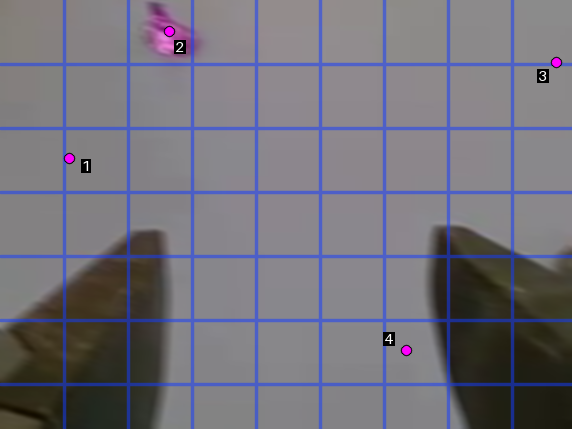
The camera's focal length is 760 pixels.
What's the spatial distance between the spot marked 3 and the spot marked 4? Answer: They're about 0.11 m apart.
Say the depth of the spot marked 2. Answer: I'd say 0.29 m.
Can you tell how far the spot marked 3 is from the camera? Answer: Close to 0.26 m.
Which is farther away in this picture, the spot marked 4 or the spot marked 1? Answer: Probably the spot marked 1.
